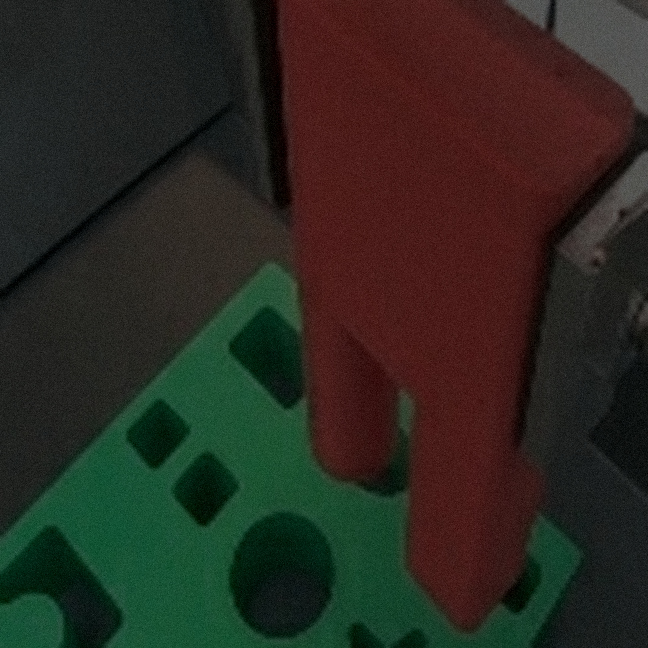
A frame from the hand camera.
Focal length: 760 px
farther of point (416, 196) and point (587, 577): Point (587, 577).
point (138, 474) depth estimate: 0.411 metres.
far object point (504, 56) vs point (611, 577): Point (611, 577).
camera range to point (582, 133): 0.104 metres.
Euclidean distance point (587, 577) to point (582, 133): 0.369 metres.
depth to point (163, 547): 0.390 metres.
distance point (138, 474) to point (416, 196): 0.321 metres.
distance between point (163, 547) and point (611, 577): 0.255 metres.
